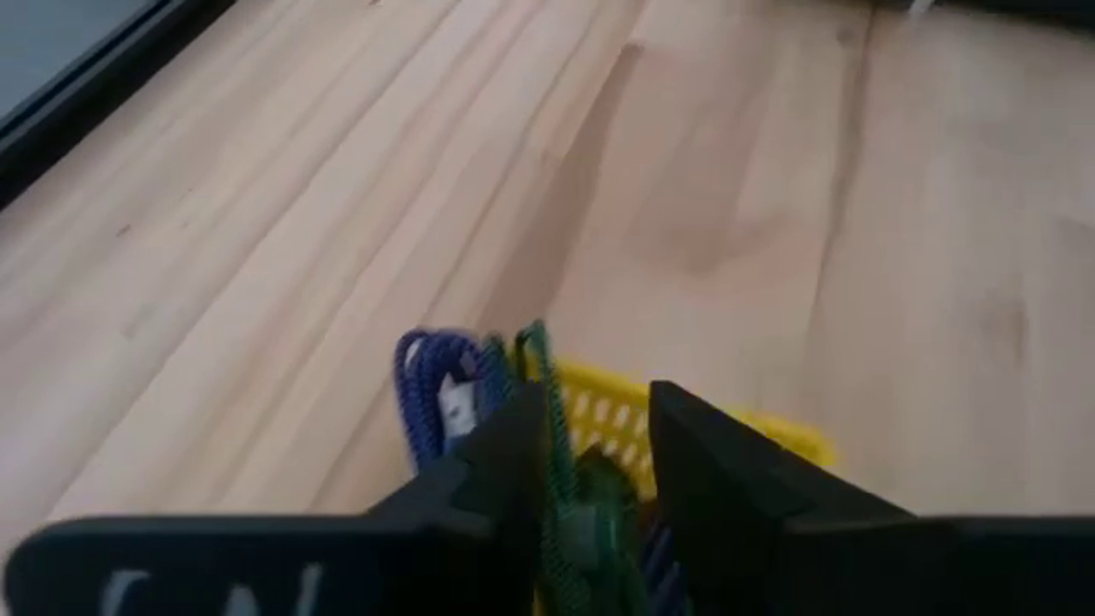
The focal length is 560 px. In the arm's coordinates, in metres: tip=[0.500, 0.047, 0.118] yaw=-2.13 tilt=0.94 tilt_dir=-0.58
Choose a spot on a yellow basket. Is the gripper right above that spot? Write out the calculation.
Yellow basket: pixel (603, 396)
Going straight down, the gripper lands at: (571, 537)
Offset right in the image ≈ 0.008 m
Offset up in the image ≈ 0.030 m
Image right, in the arm's axes = (cos(yaw), sin(yaw)) = (cos(-2.13), sin(-2.13)) = (-0.531, -0.848)
Image up, in the arm's axes = (-sin(yaw), cos(yaw)) = (0.848, -0.531)
Move = offset right × image right + offset up × image up = 0.008 × (-0.531, -0.848) + 0.030 × (0.848, -0.531) = (0.021, -0.023) m
New position = tip + move = (0.500, 0.047) + (0.021, -0.023) = (0.521, 0.024) m
Distance to move = √(0.021² + (-0.023)²) = 0.031 m
Lined up (within 0.02 m)? 0.031 ≥ 0.02, so no
